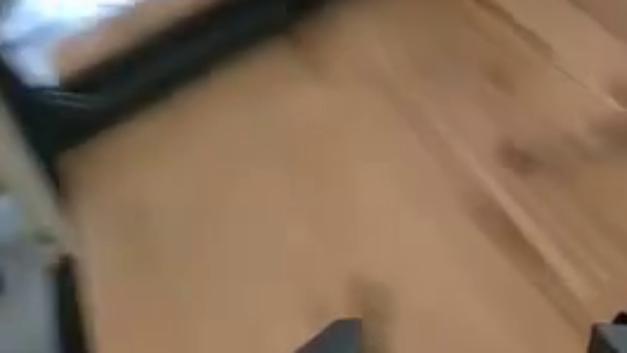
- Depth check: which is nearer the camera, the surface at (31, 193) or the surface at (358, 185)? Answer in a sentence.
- The surface at (358, 185) is the nearer one.
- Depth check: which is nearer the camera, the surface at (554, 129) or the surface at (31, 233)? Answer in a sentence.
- The surface at (554, 129) is the nearer one.
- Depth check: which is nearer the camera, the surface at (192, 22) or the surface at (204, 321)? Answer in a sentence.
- The surface at (204, 321) is the nearer one.
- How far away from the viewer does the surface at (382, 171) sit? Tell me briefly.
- Approximately 44.3 cm.
